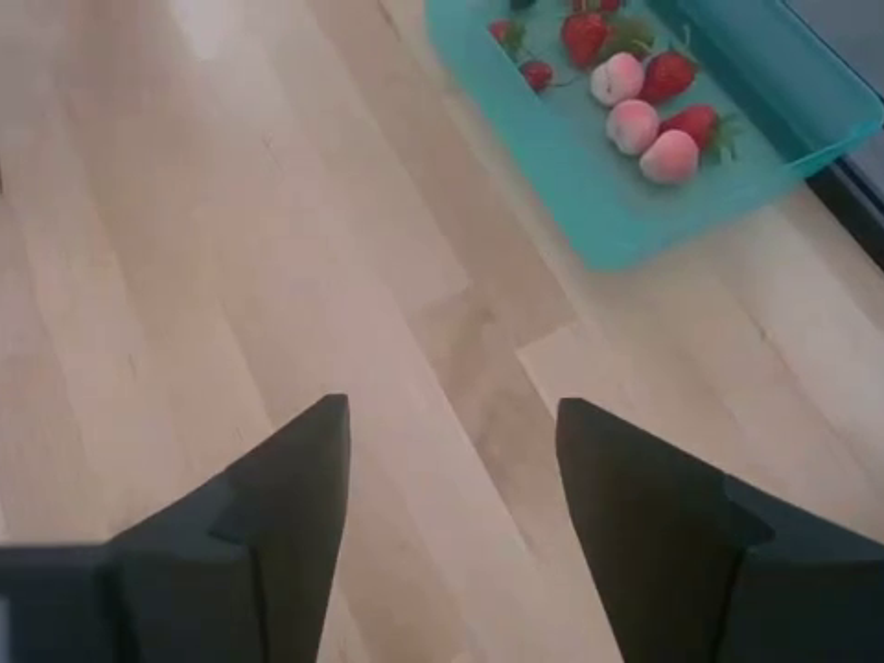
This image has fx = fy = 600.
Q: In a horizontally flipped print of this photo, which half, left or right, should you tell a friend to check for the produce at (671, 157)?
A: left
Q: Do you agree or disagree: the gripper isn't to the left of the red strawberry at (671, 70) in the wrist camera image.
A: disagree
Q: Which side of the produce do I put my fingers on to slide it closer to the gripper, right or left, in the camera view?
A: right
